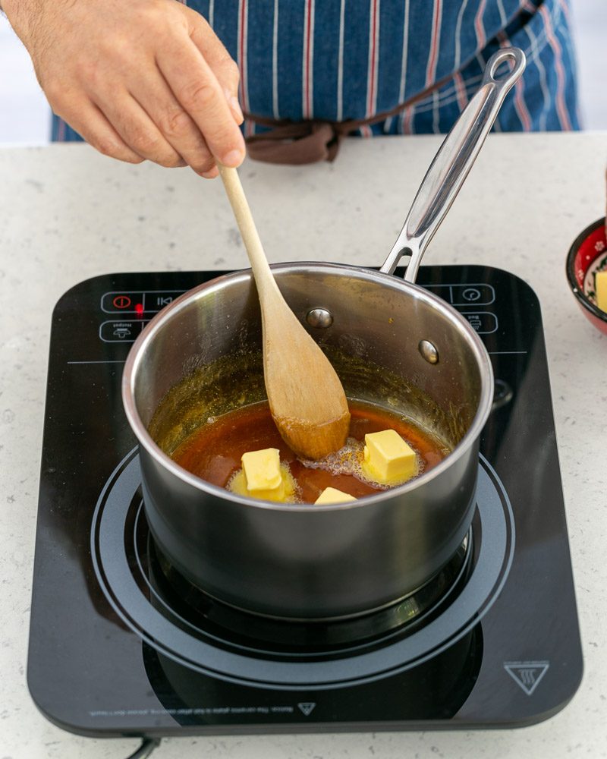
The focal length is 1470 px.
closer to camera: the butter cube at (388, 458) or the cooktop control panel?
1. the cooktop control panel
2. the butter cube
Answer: 2
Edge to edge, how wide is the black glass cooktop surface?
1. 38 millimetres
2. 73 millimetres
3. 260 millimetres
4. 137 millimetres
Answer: 3
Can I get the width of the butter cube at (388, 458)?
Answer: 26 millimetres.
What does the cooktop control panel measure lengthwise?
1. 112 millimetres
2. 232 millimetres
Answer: 2
